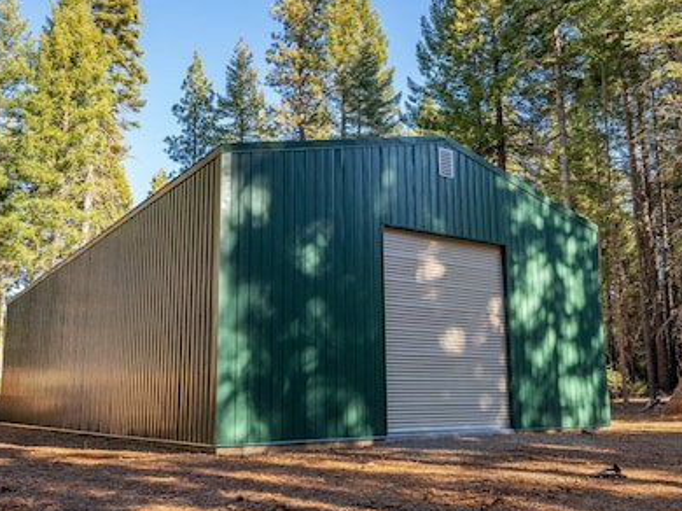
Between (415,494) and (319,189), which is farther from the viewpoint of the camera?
(319,189)

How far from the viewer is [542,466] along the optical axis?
19.4 feet

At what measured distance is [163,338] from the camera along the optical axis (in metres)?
9.20

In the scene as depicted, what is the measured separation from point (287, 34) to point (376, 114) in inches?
201

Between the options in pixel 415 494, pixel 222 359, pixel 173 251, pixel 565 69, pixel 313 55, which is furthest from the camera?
pixel 313 55

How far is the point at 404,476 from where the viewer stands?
5.32 meters

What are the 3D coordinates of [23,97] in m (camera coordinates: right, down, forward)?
(-12.11, -6.03, 23.69)

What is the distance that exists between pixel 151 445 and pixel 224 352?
279 cm

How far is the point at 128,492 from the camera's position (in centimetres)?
457

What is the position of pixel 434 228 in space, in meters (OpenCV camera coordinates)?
(1.52, -0.43, 9.46)

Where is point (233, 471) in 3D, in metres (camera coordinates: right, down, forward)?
(-1.03, 2.10, 5.72)

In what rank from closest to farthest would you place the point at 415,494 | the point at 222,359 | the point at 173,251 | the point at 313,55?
the point at 415,494 → the point at 222,359 → the point at 173,251 → the point at 313,55

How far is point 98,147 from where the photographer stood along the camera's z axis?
24051 mm

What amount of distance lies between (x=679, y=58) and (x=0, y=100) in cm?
2450

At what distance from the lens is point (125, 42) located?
89.2 feet

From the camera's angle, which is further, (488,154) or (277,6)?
(277,6)

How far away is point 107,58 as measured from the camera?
2504cm

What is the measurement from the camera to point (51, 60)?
23470 millimetres

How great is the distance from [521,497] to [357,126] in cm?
2242

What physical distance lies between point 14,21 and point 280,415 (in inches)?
1018

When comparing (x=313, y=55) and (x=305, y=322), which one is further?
(x=313, y=55)

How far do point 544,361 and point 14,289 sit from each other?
71.3 feet

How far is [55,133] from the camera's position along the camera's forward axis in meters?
23.0
